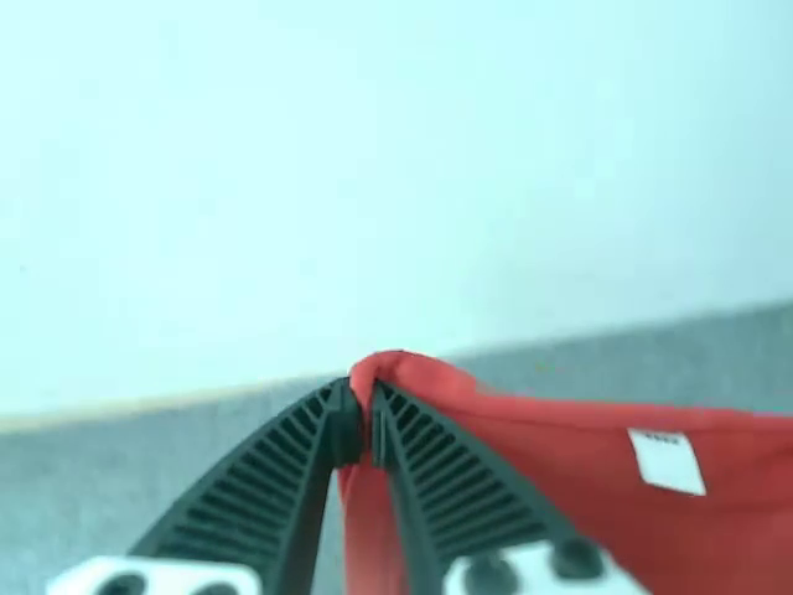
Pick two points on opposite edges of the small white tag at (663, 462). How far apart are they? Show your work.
Physical size ≈ 1.6 cm
Endpoints: (640, 469), (695, 453)
Apparent size = √((695 − 640)² + (469 − 453)²) = 57 px
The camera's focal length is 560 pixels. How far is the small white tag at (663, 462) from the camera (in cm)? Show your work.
Distance from the camera = focal length × physical size ÷ apparent size = 560 × 1.6 ÷ 57 = 15.7 cm
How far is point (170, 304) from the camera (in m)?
0.533
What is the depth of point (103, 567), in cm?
7.4
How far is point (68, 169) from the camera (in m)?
0.458
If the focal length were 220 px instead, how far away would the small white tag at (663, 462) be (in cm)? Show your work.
Distance from the camera = focal length × physical size ÷ apparent size = 220 × 1.6 ÷ 57 = 6.2 cm
